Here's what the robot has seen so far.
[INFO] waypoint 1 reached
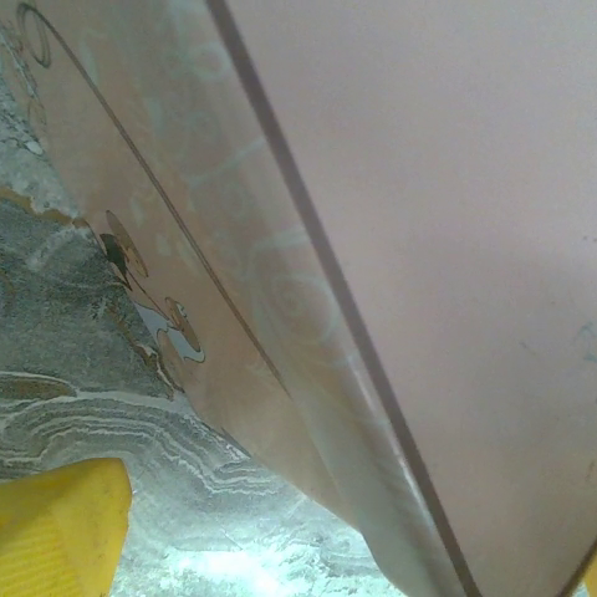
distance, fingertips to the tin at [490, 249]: 0.057 meters
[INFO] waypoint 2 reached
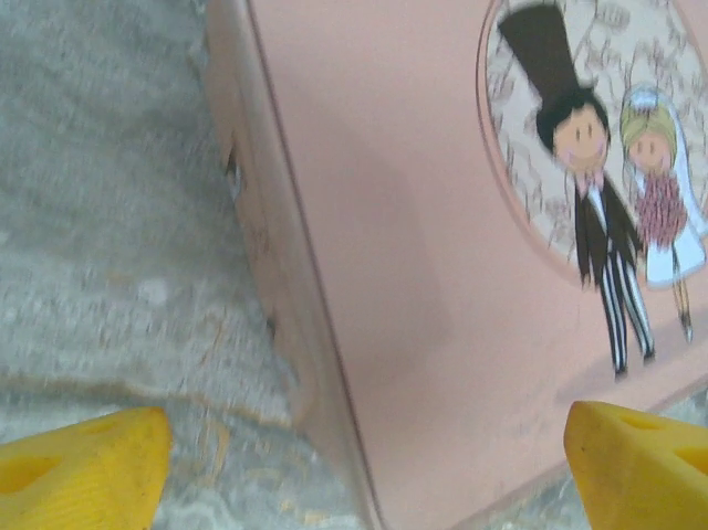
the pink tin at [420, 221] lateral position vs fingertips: Right 0.016 meters
